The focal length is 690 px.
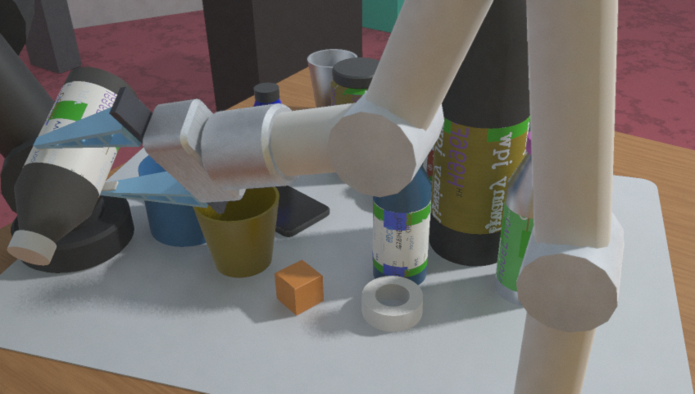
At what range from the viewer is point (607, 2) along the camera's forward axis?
12.37 inches

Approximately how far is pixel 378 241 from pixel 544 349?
25.6 cm

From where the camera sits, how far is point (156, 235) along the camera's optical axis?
739mm

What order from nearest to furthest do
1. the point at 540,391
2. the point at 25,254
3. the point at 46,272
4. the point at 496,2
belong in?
the point at 540,391, the point at 25,254, the point at 496,2, the point at 46,272

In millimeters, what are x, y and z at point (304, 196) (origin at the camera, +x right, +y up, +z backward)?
(-50, 0, -799)

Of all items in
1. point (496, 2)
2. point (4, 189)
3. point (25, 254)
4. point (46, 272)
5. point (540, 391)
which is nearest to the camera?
point (540, 391)

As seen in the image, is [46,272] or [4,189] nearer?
[4,189]

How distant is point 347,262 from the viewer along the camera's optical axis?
0.706 meters

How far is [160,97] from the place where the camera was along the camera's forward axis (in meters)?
2.841

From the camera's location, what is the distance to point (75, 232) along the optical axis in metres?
0.698

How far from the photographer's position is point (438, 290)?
666 mm

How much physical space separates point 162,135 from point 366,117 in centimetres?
14.2

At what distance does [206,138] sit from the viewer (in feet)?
1.451

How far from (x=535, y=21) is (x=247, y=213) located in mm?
449

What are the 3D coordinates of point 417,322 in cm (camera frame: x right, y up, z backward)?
(6.4, -11.4, -62.7)

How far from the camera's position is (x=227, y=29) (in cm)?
201.6

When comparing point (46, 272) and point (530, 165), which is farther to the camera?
point (46, 272)

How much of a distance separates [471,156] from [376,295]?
0.156 m

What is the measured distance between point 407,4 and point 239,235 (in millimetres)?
350

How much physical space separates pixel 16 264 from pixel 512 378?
0.506 meters

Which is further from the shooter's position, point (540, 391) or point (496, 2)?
point (496, 2)

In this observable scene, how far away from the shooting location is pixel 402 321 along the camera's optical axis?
61.3 cm

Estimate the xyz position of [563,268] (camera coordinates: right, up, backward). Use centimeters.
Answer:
(11.7, -3.8, -37.3)
